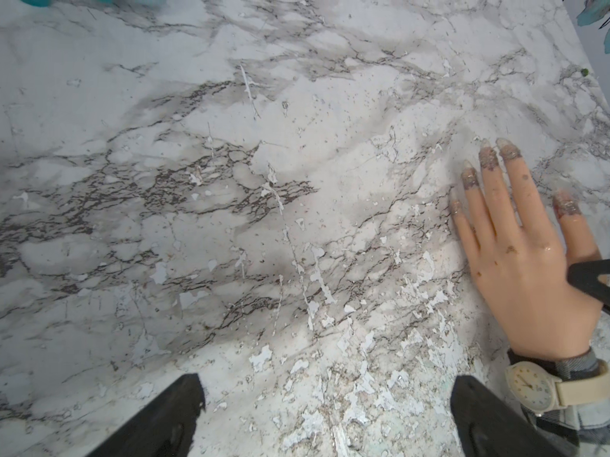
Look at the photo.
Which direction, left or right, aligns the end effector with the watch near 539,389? right
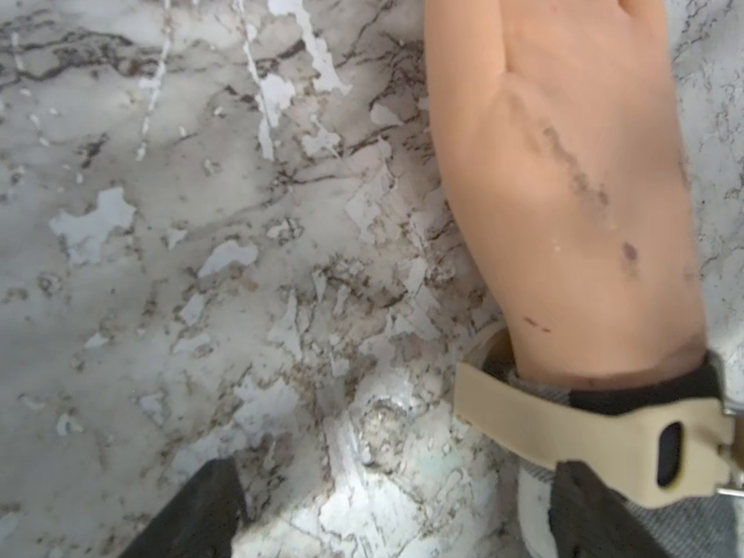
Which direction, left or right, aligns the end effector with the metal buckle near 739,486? right
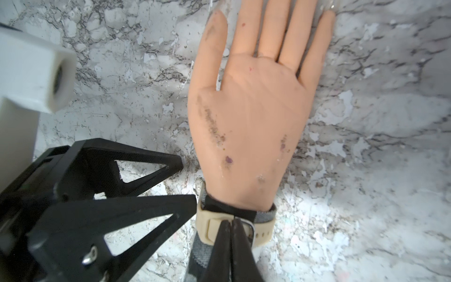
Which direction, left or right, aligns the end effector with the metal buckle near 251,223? right
